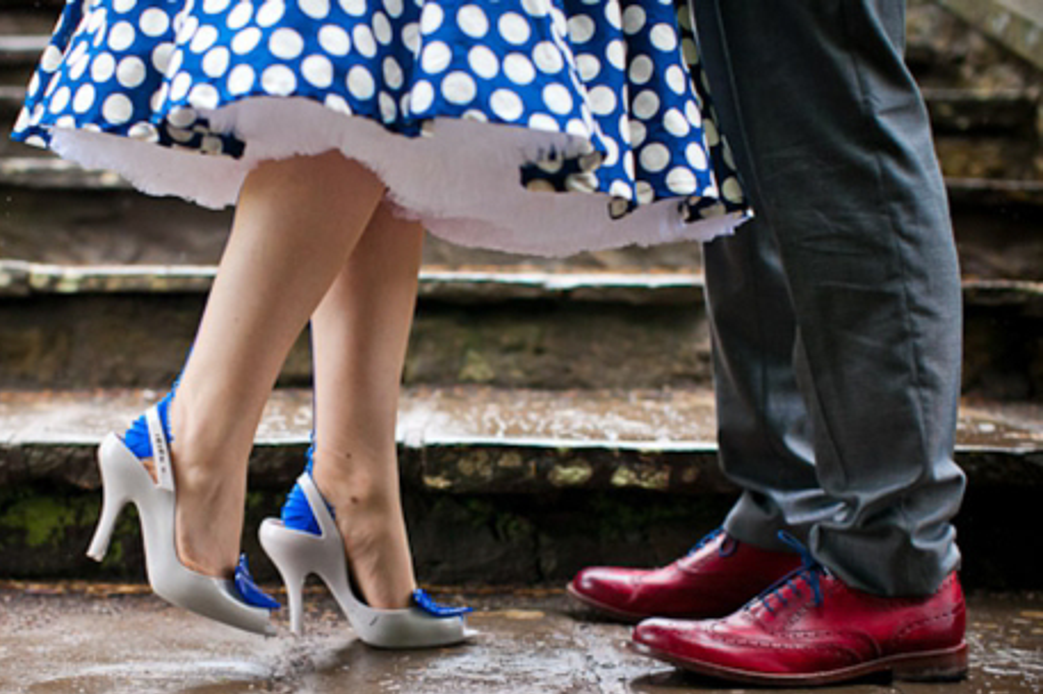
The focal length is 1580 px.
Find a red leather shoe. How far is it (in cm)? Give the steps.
Pixel: (820, 635)
Edges: (635, 642), (964, 628)
Size in the image = √((964 - 635)² + (642 - 628)²) = 329 px
Actual size ≈ 28.9 cm
Distance = focal length · actual size / size in the image = 1580 · 28.9 / 329 = 138.8 cm
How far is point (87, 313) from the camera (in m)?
2.067
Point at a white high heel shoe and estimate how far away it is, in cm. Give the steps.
Pixel: (163, 542)
Edges: (101, 441), (256, 633)
Size in the image = √((256 - 101)² + (633 - 441)²) = 247 px
Actual size ≈ 21.3 cm
Distance = focal length · actual size / size in the image = 1580 · 21.3 / 247 = 136.3 cm
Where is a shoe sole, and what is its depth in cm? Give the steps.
Pixel: (882, 665)
Edges: (635, 649), (968, 667)
Size in the image = √((968 - 635)² + (667 - 649)²) = 333 px
Actual size ≈ 29.4 cm
Distance = focal length · actual size / size in the image = 1580 · 29.4 / 333 = 139.5 cm
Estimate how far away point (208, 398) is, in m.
1.346
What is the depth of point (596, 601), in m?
1.601
